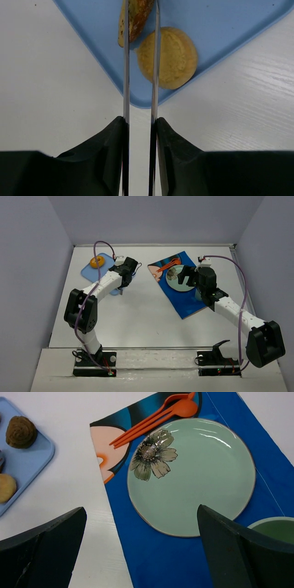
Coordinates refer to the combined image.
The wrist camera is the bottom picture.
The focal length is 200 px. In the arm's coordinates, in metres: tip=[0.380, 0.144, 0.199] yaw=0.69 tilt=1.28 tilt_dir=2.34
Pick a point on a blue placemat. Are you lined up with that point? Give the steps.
Blue placemat: pixel (151, 572)
Spot straight below the gripper: (173, 536)
Offset right in the picture ≈ -0.040 m
Offset up in the picture ≈ -0.049 m
Picture right, in the arm's axes = (cos(yaw), sin(yaw)) = (cos(0.69), sin(0.69)) = (0.771, 0.637)
Picture up, in the arm's axes = (-sin(yaw), cos(yaw)) = (-0.637, 0.771)
Move = offset right * picture right + offset up * picture up = -0.040 * (0.771, 0.637) + (-0.049) * (-0.637, 0.771) = (0.000, -0.063) m
Goal = tip + move = (0.380, 0.144) + (0.000, -0.063) = (0.380, 0.081) m
Distance to move = sqrt(0.000^2 + (-0.063)^2) = 0.063 m
Lined up (within 0.02 m)? 0.063 >= 0.02, so no
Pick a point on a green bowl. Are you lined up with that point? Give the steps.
Green bowl: pixel (280, 531)
Spot straight below the gripper: (173, 536)
Offset right in the picture ≈ 0.113 m
Offset up in the picture ≈ -0.011 m, after correcting for the viewing angle (in raw pixels, the point is above the landing spot)
Picture right, in the arm's axes = (cos(yaw), sin(yaw)) = (cos(0.69), sin(0.69)) = (0.771, 0.637)
Picture up, in the arm's axes = (-sin(yaw), cos(yaw)) = (-0.637, 0.771)
Move = offset right * picture right + offset up * picture up = 0.113 * (0.771, 0.637) + (-0.011) * (-0.637, 0.771) = (0.094, 0.064) m
Goal = tip + move = (0.380, 0.144) + (0.094, 0.064) = (0.474, 0.208) m
Distance to move = sqrt(0.094^2 + 0.064^2) = 0.114 m
Lined up (within 0.02 m)? 0.114 >= 0.02, so no
